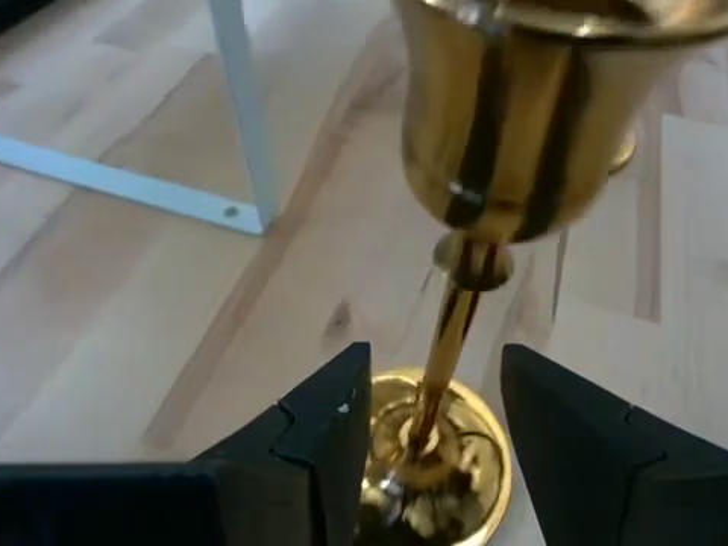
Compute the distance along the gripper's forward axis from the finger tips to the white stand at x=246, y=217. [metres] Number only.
0.128
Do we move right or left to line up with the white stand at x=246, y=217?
left
